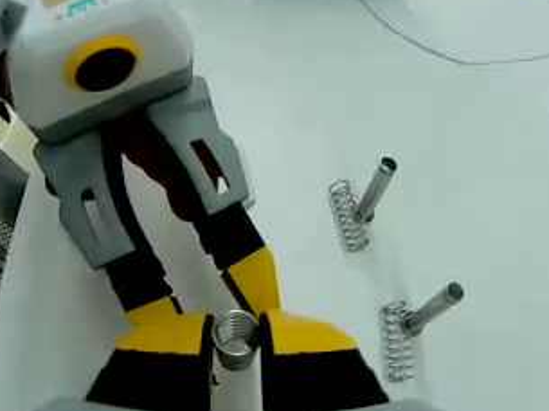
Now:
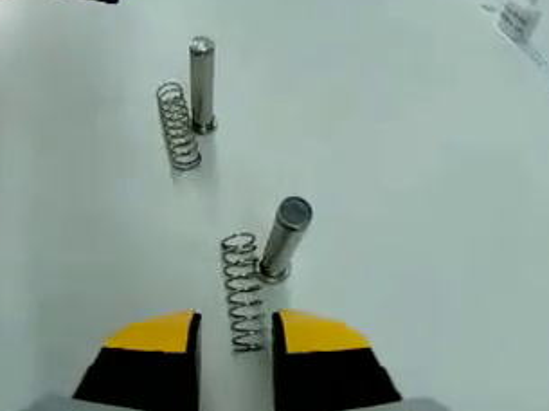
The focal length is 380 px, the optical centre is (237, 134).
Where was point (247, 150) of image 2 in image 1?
[394, 237]
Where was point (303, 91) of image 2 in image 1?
[430, 191]
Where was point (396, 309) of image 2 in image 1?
[485, 355]
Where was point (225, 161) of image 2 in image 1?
[381, 246]
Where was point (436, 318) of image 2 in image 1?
[508, 363]
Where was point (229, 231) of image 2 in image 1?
[388, 297]
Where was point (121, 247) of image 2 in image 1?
[308, 306]
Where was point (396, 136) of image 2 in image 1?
[492, 231]
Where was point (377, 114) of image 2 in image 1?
[480, 213]
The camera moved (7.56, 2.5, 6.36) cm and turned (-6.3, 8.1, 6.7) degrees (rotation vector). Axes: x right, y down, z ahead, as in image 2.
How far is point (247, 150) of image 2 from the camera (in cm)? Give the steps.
In image 1: (394, 237)
Lens distortion: too large to triangulate
Depth ≈ 20.1 cm
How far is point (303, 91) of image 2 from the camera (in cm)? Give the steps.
In image 1: (430, 191)
Lens distortion: too large to triangulate
Depth ≈ 23.1 cm
